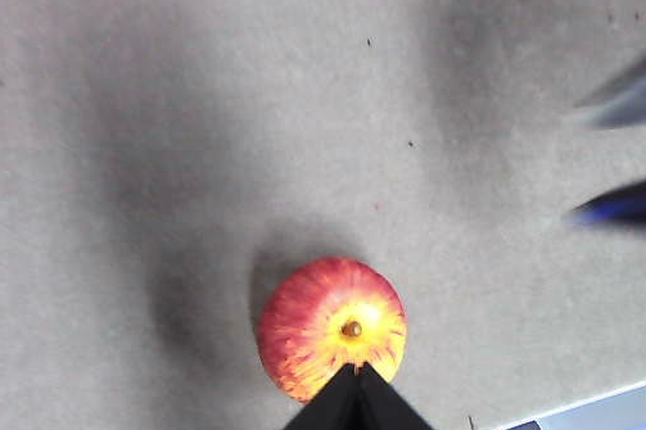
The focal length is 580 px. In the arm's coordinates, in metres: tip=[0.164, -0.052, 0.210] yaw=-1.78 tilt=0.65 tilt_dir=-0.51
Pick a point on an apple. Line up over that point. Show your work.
Apple: pixel (334, 315)
Going straight down, the gripper lands at: (276, 413)
Error right in the image ≈ 0.025 m
Error up in the image ≈ 0.048 m
Image right, in the arm's axes = (cos(yaw), sin(yaw)) = (cos(-1.78), sin(-1.78)) = (-0.208, -0.978)
Image up, in the arm's axes = (-sin(yaw), cos(yaw)) = (0.978, -0.208)
Move = error right × image right + error up × image up = 0.025 × (-0.208, -0.978) + 0.048 × (0.978, -0.208) = (0.042, -0.034) m
New position = tip + move = (0.164, -0.052) + (0.042, -0.034) = (0.206, -0.086) m
Distance to move = √(0.042² + (-0.034)²) = 0.054 m
Lined up before the move (within 0.02 m)? 0.054 ≥ 0.02, so no
